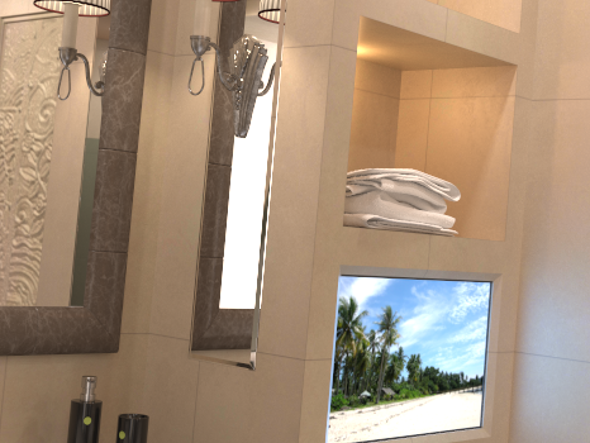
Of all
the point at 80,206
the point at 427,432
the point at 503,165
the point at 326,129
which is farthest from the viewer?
the point at 503,165

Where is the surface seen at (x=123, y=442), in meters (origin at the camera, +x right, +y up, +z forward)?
(-0.34, -0.44, 2.34)

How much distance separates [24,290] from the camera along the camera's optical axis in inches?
92.8

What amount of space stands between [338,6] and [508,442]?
121 cm

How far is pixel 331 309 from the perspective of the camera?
7.60 ft

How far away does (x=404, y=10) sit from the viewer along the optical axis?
8.00 ft

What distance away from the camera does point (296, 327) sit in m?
2.29

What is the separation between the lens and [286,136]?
7.70ft

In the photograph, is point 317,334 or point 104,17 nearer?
point 317,334

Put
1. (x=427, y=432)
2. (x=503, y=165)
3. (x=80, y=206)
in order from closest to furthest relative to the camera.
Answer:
(x=80, y=206)
(x=427, y=432)
(x=503, y=165)

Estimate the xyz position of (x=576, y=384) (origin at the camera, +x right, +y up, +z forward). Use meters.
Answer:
(0.68, -0.39, 2.68)

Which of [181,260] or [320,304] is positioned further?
[181,260]

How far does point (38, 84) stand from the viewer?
92.6 inches

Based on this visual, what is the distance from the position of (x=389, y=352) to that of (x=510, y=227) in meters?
0.52

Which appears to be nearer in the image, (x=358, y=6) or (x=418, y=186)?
(x=358, y=6)

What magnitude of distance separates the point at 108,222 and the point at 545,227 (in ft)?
3.50

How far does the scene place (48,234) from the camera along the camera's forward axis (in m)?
2.39

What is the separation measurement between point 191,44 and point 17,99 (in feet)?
1.20

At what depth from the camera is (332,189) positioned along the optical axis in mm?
2301

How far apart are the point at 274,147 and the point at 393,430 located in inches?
27.1

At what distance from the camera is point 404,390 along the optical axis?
8.30 ft

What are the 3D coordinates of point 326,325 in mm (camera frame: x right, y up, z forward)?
(64, -212, 2305)

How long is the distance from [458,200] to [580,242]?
0.34 meters
